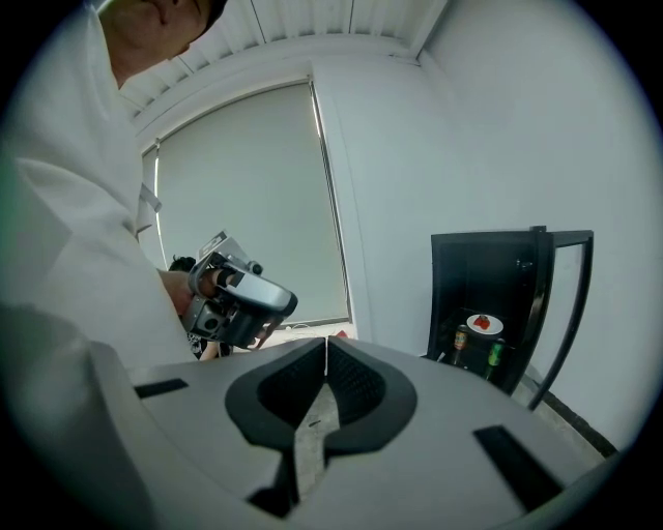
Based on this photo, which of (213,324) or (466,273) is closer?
(213,324)

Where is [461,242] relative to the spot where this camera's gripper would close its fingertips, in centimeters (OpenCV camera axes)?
(50.1, -13.2, 38.4)

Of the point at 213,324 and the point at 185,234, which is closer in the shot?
the point at 213,324

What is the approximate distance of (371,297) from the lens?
100.1cm

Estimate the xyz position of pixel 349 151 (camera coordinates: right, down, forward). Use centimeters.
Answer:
(11.9, -72.6, 88.4)

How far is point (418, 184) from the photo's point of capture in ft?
2.92

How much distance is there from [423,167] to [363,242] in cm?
67.9

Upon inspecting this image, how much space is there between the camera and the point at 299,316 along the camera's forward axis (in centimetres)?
114.7

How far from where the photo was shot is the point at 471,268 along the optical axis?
0.55 metres

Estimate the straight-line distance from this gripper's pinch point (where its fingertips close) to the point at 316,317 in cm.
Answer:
110.9

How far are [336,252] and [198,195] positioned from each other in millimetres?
1257

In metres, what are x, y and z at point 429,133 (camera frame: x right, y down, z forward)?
(0.718, -0.957, 0.832)

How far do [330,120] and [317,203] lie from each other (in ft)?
2.01

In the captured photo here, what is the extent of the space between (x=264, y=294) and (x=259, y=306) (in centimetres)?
1.6

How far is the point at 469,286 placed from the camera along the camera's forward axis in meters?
0.60

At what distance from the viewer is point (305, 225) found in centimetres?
105.7

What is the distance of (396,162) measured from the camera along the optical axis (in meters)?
0.88

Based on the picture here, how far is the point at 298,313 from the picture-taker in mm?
1144

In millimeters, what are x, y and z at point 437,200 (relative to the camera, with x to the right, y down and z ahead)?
(719, -428, 897)

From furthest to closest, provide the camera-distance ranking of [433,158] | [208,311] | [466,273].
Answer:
[433,158] > [466,273] > [208,311]

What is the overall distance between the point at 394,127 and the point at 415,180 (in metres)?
0.42

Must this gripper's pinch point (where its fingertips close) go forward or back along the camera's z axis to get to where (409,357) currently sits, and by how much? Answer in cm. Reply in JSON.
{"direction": "back", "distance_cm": 3.3}

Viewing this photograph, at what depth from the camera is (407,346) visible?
1.05m

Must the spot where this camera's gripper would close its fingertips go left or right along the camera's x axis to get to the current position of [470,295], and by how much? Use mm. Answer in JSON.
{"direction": "right", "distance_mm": 701}

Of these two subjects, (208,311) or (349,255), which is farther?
(349,255)

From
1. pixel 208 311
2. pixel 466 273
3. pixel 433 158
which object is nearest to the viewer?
pixel 208 311

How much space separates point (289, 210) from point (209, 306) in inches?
38.97
